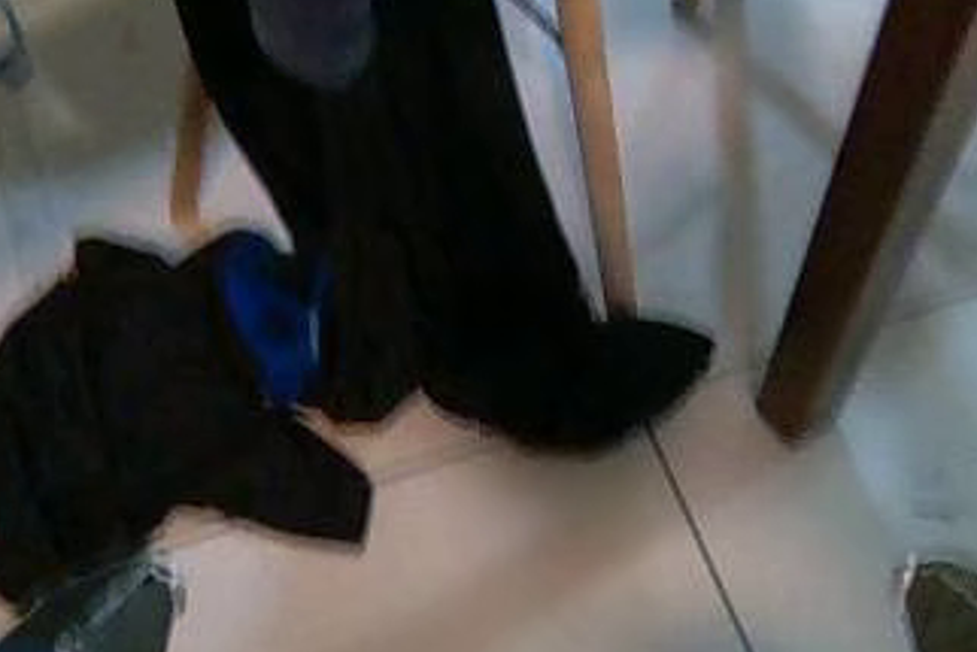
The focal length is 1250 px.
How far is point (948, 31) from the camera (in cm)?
53.0
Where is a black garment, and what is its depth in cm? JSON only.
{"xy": [116, 410], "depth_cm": 86.9}
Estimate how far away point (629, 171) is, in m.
0.993
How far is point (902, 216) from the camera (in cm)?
64.0
